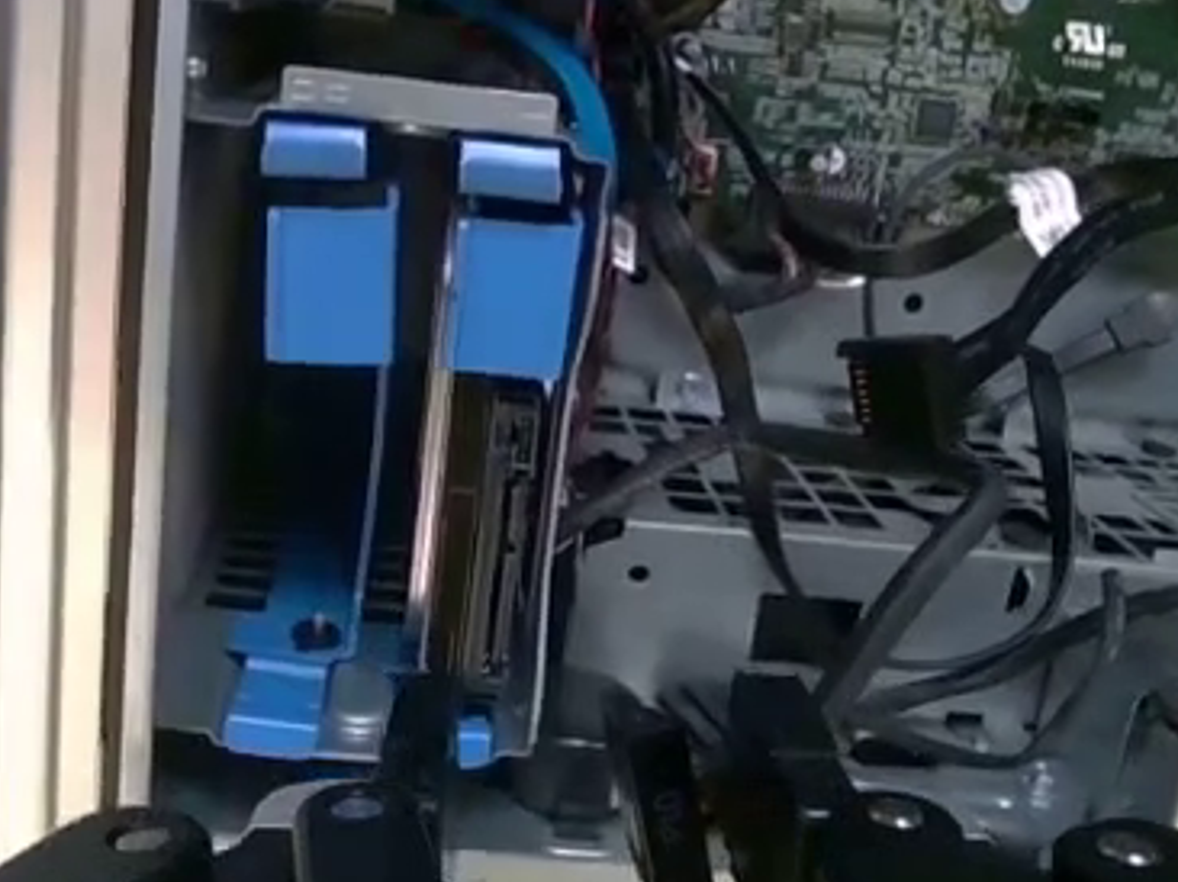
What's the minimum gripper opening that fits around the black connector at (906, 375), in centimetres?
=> approx. 1.4 cm
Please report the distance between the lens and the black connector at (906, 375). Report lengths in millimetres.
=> approx. 160 mm
